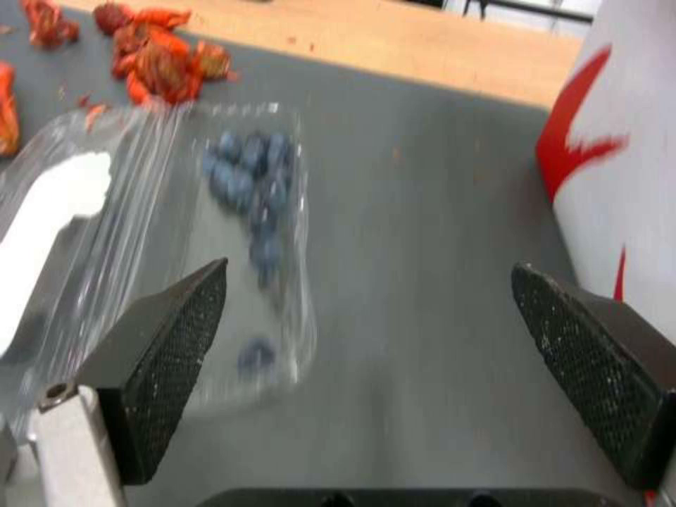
### Range to the berries at <253, 182> in cm? Leave out the unit. Not visible? Then just say NOT_FOUND.
26.4

